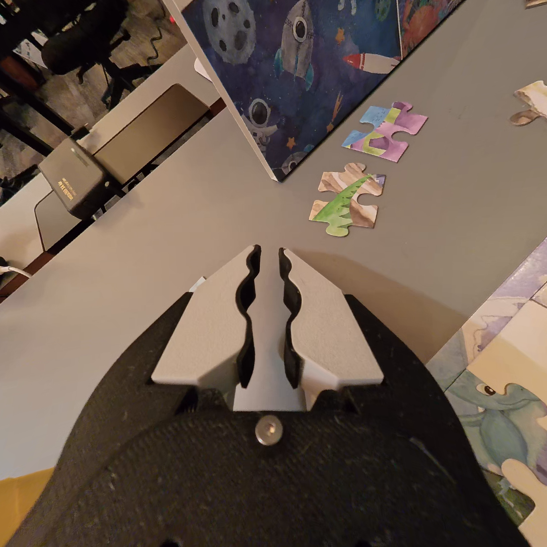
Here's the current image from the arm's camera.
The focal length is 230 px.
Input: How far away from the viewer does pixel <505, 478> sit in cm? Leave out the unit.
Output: 10.2
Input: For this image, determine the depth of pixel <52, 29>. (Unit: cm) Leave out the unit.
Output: 133.9
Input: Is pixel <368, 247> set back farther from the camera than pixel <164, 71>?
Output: no
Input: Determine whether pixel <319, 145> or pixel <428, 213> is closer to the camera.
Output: pixel <428, 213>
